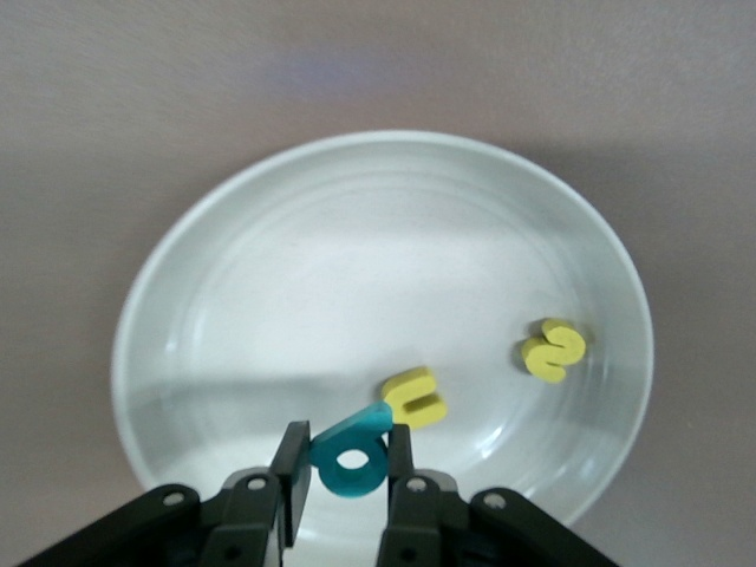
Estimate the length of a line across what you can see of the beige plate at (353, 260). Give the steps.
Real size ≈ 18.6 cm
Edges: (126, 299), (654, 340)
Apparent size = √((654 - 126)² + (340 - 299)²) = 530 px
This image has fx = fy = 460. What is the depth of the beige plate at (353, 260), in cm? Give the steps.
Distance = focal length · real size / apparent size = 460 · 18.6 / 530 = 16.1 cm
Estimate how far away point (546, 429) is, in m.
0.200
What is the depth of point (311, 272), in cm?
17.4
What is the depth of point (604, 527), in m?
0.235
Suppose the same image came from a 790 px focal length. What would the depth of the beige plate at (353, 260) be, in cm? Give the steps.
Distance = focal length · real size / apparent size = 790 · 18.6 / 530 = 27.7 cm
